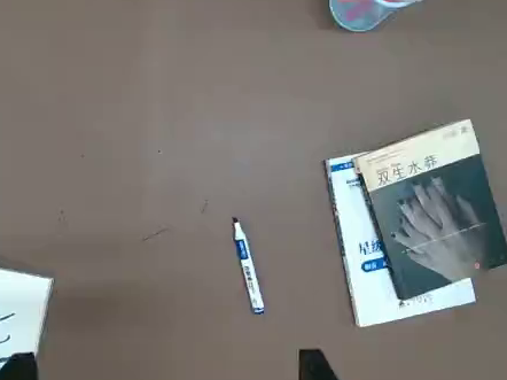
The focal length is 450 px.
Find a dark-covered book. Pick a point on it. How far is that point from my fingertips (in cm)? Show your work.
Where the fingertips would meet: at (172, 353), depth ≈ 15.6 cm
Dark-covered book: at (426, 183), depth ≈ 59.8 cm
Ahead = object depth - fingertip depth = 59.8 - 15.6 = 44.2 cm
Right of the fingertips ≈ 31.9 cm
Down from the fingertips ≈ -7.4 cm
Distance = √(ahead² + right² + down²) = √(44.2² + 31.9² + (-7.4)²) = 55.0 cm
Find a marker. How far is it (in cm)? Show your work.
Pixel: (242, 243)
Opposite edges: (235, 218), (259, 313)
Span in the image = √((259 - 235)² + (313 - 218)²) = 98 px
Real span ≈ 13.4 cm
Depth = focal length · real span / span in the image = 450 · 13.4 / 98 = 61.5 cm
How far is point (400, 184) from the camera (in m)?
0.598
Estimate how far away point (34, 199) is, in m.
0.598
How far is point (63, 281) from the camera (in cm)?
60.3
